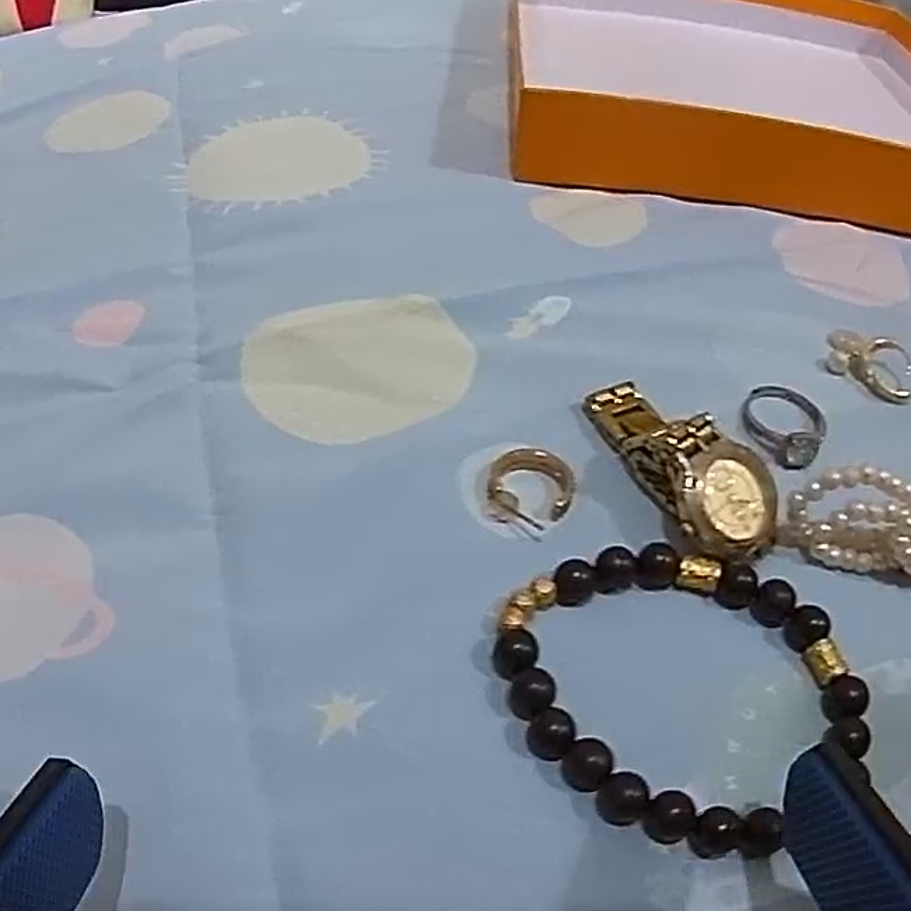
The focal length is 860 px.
Swinging the camera left or right would put the gold watch located at 711,487 farther from the centre of view. Which is it?
a. left
b. right
a.
Is the left half of the image free of the gold watch located at 711,487?
a. no
b. yes
b.
